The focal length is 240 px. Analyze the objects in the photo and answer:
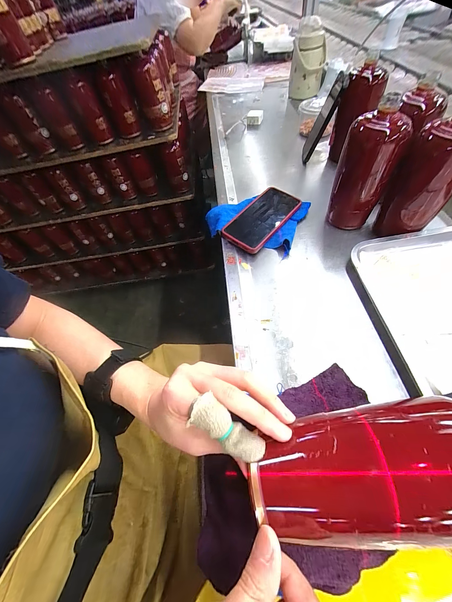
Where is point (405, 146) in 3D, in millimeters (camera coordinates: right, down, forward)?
(256, -221, 338)

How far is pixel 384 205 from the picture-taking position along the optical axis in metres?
0.405

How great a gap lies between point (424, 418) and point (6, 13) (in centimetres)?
108.1

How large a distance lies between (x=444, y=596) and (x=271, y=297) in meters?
0.324

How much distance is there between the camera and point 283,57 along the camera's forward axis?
123.2 centimetres

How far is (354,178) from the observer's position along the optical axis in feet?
1.339

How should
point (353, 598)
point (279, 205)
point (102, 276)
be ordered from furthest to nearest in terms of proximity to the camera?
point (102, 276) → point (279, 205) → point (353, 598)

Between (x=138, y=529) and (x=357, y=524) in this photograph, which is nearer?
(x=357, y=524)

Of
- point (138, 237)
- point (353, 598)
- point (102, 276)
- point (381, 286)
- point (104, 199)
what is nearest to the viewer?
point (353, 598)

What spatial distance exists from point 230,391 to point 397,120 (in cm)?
42.3

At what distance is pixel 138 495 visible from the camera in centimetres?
29.2

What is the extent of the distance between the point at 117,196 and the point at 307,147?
712 millimetres

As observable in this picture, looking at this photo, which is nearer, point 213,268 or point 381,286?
point 381,286

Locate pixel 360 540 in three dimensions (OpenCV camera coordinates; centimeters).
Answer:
(8.8, 15.7, 15.6)

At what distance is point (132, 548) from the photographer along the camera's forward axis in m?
0.281

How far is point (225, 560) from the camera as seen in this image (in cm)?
18.4

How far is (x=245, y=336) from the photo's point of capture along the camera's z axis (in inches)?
13.52

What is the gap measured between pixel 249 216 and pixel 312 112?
506 millimetres

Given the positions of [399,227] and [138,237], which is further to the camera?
[138,237]

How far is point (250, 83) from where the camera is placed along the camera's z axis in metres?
1.071

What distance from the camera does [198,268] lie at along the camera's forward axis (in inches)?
49.57

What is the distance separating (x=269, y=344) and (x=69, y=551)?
29.7 centimetres

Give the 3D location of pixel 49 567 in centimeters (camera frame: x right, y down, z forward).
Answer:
(-15.8, 23.9, 21.3)
